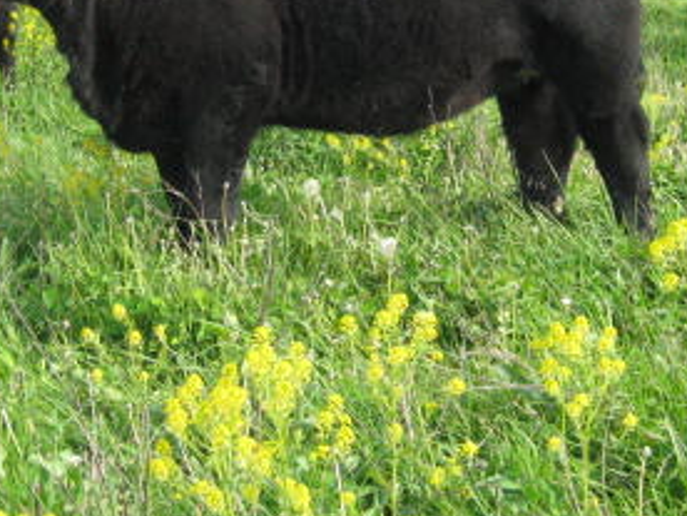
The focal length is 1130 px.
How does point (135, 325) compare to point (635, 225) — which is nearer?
point (135, 325)

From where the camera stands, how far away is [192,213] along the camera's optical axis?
4.97 meters

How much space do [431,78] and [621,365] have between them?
2.73m

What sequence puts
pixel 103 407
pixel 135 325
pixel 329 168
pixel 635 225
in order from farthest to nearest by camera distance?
pixel 329 168 > pixel 635 225 > pixel 135 325 > pixel 103 407

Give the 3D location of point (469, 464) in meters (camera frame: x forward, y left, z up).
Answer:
(3.14, -0.34, -0.56)

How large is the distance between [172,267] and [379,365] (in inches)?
65.3

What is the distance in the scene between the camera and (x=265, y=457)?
2.31 metres

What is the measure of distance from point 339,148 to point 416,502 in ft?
12.9

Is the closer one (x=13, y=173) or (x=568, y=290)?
(x=568, y=290)

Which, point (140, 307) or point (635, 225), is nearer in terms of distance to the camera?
point (140, 307)

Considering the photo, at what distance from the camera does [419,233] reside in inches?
198

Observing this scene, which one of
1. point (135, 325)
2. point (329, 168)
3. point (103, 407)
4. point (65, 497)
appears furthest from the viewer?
point (329, 168)

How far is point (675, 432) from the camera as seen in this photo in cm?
329

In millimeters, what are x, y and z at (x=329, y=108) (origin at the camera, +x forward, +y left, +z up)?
(5144, 64, 688)

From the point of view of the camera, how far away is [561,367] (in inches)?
107

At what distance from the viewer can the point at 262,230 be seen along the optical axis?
5.25 meters

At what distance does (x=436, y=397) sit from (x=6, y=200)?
3.01m

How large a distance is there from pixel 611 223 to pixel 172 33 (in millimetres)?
2222

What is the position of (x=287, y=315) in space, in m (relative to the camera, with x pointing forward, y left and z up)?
(4.17, 0.21, -0.21)

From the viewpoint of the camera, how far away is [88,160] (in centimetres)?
665

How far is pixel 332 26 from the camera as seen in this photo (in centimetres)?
502

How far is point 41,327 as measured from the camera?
4284mm

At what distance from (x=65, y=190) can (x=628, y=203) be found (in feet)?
8.84
